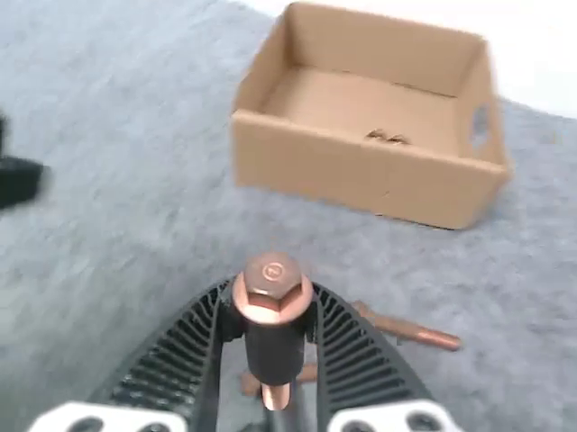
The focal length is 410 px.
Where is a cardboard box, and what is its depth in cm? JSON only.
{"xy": [337, 76], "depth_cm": 42.9}
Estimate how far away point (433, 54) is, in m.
0.397
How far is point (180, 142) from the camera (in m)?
0.349
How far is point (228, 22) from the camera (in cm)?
48.2
